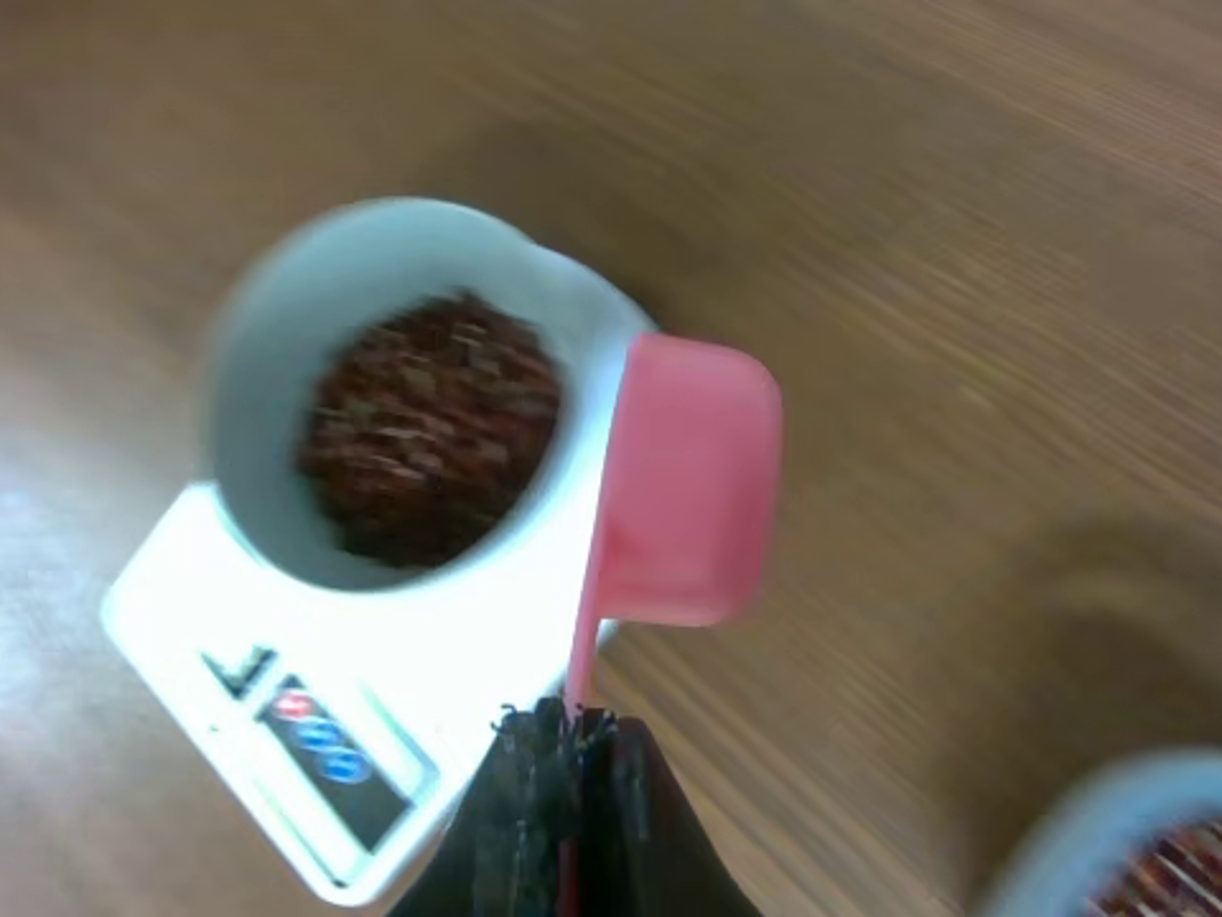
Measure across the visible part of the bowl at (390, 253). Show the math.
True size ≈ 11.2 cm
Edges: (212, 394), (574, 394)
Apparent size = 574 − 212 = 362 px
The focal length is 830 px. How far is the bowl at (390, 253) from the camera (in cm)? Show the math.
Depth = focal length × true size ÷ apparent size = 830 × 11.2 ÷ 362 = 25.7 cm
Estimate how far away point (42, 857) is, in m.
0.319
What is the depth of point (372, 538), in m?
0.266
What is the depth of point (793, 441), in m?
0.298
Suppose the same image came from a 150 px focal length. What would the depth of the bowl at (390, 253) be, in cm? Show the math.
Depth = focal length × true size ÷ apparent size = 150 × 11.2 ÷ 362 = 4.6 cm
